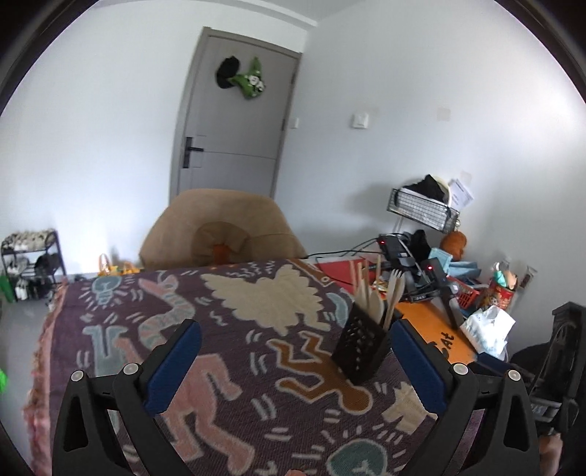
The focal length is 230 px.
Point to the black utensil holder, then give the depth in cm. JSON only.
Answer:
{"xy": [361, 347], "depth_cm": 29.9}

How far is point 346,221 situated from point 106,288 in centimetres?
113.1

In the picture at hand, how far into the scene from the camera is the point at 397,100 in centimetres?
82.0

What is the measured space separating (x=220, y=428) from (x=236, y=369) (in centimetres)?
10.5

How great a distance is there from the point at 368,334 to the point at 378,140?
1.008 metres

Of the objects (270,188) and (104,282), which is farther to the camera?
(270,188)

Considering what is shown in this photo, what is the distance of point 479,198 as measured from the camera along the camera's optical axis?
604 mm

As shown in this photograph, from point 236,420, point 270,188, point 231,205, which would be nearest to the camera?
point 236,420

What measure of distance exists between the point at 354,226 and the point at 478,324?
84.7 centimetres

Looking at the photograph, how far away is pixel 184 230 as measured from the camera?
27.09 inches

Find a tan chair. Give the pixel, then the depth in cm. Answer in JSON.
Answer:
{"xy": [223, 234], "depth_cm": 75.1}

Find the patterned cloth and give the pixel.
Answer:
(205, 329)

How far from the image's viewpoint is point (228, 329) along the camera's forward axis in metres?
0.378

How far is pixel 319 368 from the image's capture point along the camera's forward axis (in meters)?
0.335

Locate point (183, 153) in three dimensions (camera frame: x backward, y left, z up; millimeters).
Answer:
(-1352, 794, 721)

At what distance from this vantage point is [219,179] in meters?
1.594

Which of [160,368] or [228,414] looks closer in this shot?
[160,368]

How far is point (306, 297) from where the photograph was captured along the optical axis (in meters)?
0.521

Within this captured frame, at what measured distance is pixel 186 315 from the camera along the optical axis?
1.254 ft

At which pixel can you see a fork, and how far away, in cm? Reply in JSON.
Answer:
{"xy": [396, 289], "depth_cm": 26.6}

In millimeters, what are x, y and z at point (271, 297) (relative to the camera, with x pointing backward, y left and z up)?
(-494, 53, -95)
